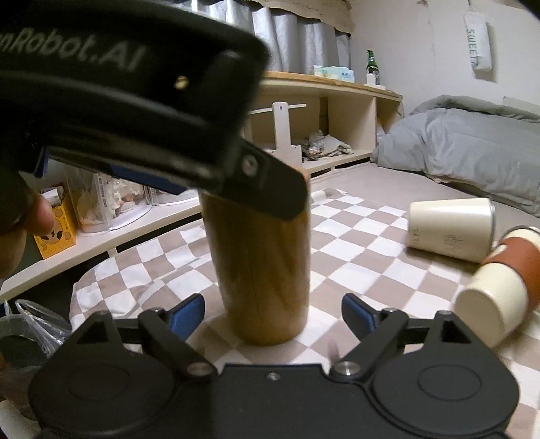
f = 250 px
Query: If I'm looking through this camera, how far away is the spot at pixel (365, 212)? Reply in plain English.
Result: Looks like 37.7cm.
Query: Depth to the spot at pixel (382, 116), please. Reply in plain English.
Result: Depth: 114.8cm.
Query: For the log: distance between the spot at pixel (414, 187) and the spot at pixel (278, 33)? Reply in plain English.
Result: Around 85.6cm.
Query: What distance is the spot at pixel (378, 396) from the camera at? Reply in plain English.
Result: The spot at pixel (378, 396) sits about 4.4cm away.
Query: Depth to the spot at pixel (278, 33), please. Reply in plain English.
Result: Close to 83.7cm.
Query: How much distance lies between the spot at pixel (241, 226) and the spot at pixel (365, 212), point to point? Reply in plain English.
Result: I get 29.1cm.
Query: Estimate how far from the lens the spot at pixel (241, 226) is. Reply in plain English.
Result: The spot at pixel (241, 226) sits about 13.4cm away.
